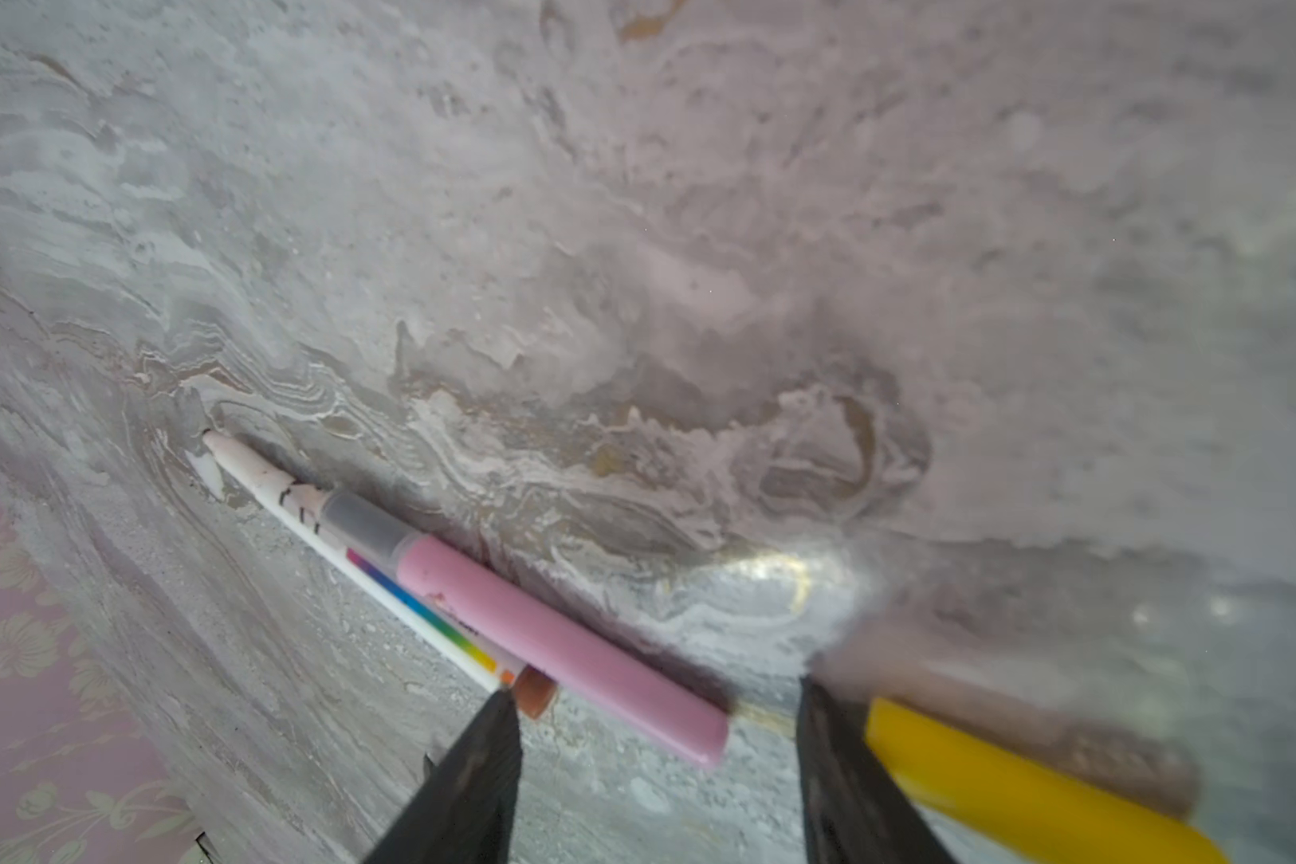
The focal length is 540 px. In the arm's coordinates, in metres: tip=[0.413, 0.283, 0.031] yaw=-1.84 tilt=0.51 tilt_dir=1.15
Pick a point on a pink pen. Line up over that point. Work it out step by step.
Pink pen: pixel (563, 649)
Going straight down, the gripper lands at: (683, 659)
Gap right in the image ≈ -0.023 m
Gap up in the image ≈ -0.001 m
Image right, in the arm's axes = (cos(yaw), sin(yaw)) = (cos(-1.84), sin(-1.84)) = (-0.266, -0.964)
Image up, in the arm's axes = (-sin(yaw), cos(yaw)) = (0.964, -0.266)
Move = gap right × image right + gap up × image up = -0.023 × (-0.266, -0.964) + (-0.001) × (0.964, -0.266) = (0.005, 0.022) m
Goal = tip + move = (0.413, 0.283) + (0.005, 0.022) = (0.418, 0.305) m
Distance to move = √(0.005² + 0.022²) = 0.023 m
Lined up before the move (within 0.02 m)? 0.023 ≥ 0.02, so no
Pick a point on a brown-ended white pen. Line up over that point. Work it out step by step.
Brown-ended white pen: pixel (415, 592)
Going straight down, the gripper lands at: (683, 659)
Gap right in the image ≈ -0.060 m
Gap up in the image ≈ 0.001 m
Image right, in the arm's axes = (cos(yaw), sin(yaw)) = (cos(-1.84), sin(-1.84)) = (-0.266, -0.964)
Image up, in the arm's axes = (-sin(yaw), cos(yaw)) = (0.964, -0.266)
Move = gap right × image right + gap up × image up = -0.060 × (-0.266, -0.964) + 0.001 × (0.964, -0.266) = (0.017, 0.058) m
Goal = tip + move = (0.413, 0.283) + (0.017, 0.058) = (0.430, 0.341) m
Distance to move = √(0.017² + 0.058²) = 0.060 m
Lined up before the move (within 0.02 m)? 0.060 ≥ 0.02, so no
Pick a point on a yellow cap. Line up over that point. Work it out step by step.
Yellow cap: pixel (1045, 807)
Going straight down, the gripper lands at: (683, 659)
Gap right in the image ≈ 0.058 m
Gap up in the image ≈ 0.008 m (as if seen from straight overhead; perspective puts the point's pixel below the landing spot)
Image right, in the arm's axes = (cos(yaw), sin(yaw)) = (cos(-1.84), sin(-1.84)) = (-0.266, -0.964)
Image up, in the arm's axes = (-sin(yaw), cos(yaw)) = (0.964, -0.266)
Move = gap right × image right + gap up × image up = 0.058 × (-0.266, -0.964) + 0.008 × (0.964, -0.266) = (-0.008, -0.058) m
Goal = tip + move = (0.413, 0.283) + (-0.008, -0.058) = (0.405, 0.225) m
Distance to move = √((-0.008)² + (-0.058)²) = 0.059 m
Lined up before the move (within 0.02 m)? 0.059 ≥ 0.02, so no
